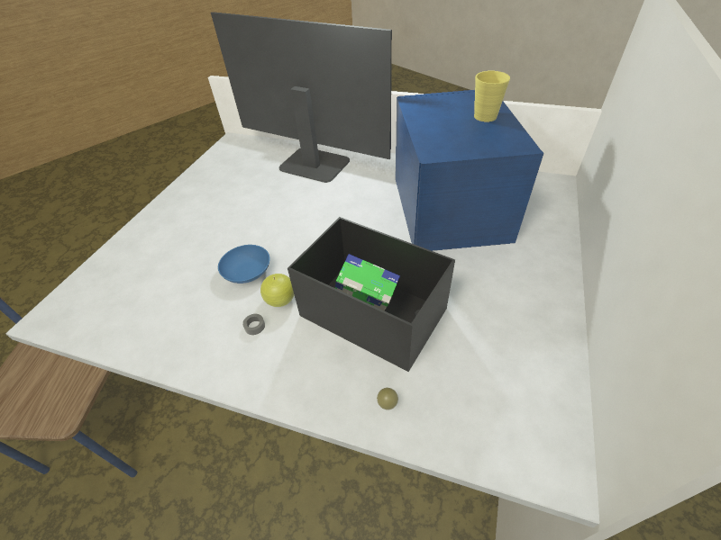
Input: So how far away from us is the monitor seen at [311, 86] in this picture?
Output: around 122.9 cm
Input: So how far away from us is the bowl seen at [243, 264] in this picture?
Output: around 110.8 cm
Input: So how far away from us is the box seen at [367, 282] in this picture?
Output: around 85.3 cm
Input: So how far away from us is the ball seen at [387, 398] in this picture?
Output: around 77.8 cm
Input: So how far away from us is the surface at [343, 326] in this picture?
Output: around 88.6 cm
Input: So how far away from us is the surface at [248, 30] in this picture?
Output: around 119.6 cm
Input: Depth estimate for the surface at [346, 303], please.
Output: around 81.5 cm
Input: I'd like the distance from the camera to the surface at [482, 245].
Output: around 111.4 cm
